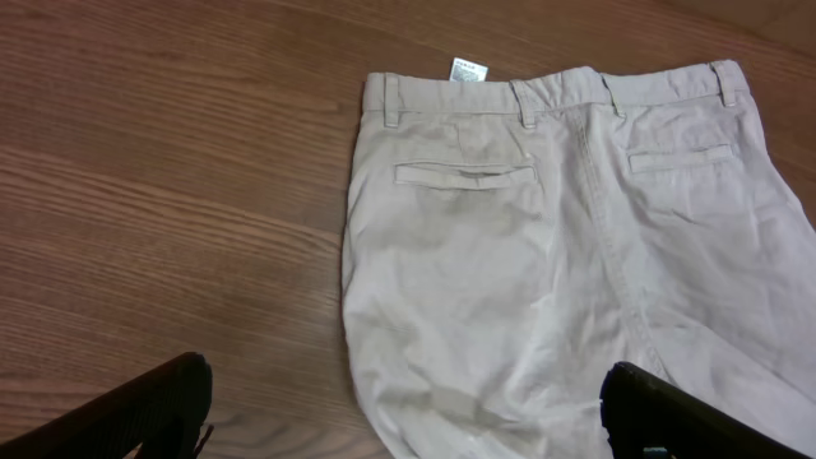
1. Which side of the small white tag near 466,70 is its far side from the gripper, right or left, as the camera sees it?
Right.
2. Going by the picture, should the shorts near 579,231 be shifted right or left to make it more off-centre?
Right.
